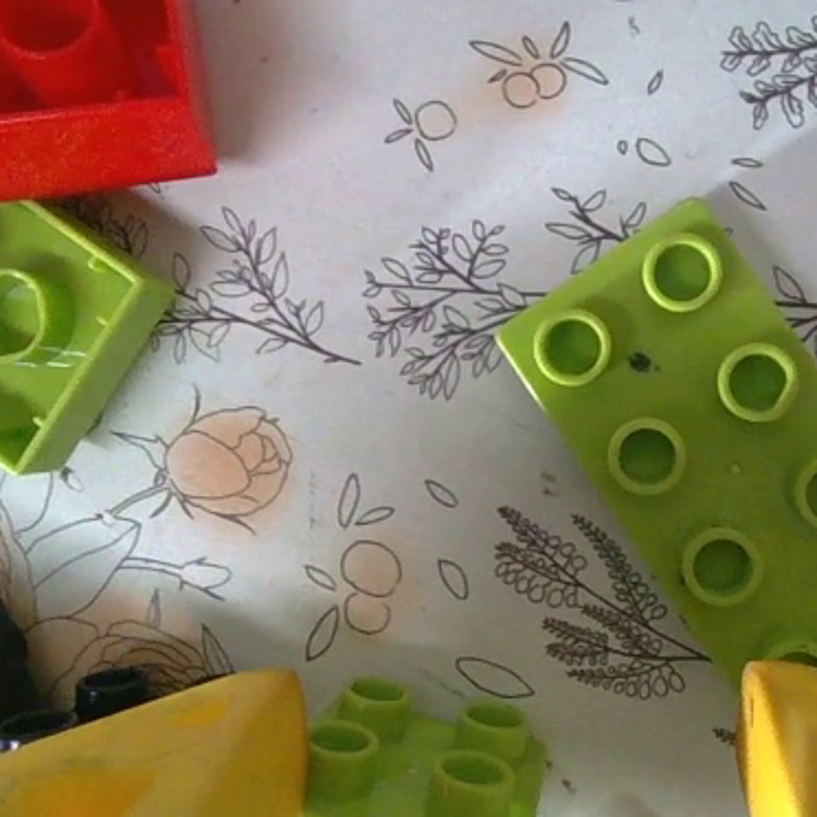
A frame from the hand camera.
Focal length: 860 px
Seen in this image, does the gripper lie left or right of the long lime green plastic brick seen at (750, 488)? Left.
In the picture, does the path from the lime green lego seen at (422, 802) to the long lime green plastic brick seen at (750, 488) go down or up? Up.
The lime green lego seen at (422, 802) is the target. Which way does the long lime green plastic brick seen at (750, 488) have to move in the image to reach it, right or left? Left.
